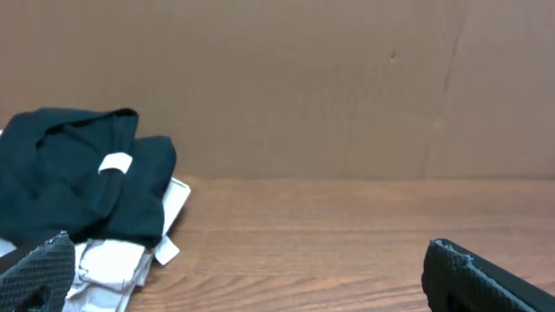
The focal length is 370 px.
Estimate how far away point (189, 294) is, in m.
0.39
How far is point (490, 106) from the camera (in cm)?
62.4
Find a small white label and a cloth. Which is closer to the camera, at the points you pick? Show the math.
Small white label: at (119, 161), depth ≈ 42.6 cm
Cloth: at (38, 191), depth ≈ 34.0 cm
Depths: 34.0 < 42.6
Closer to the camera: cloth
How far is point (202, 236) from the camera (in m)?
0.48
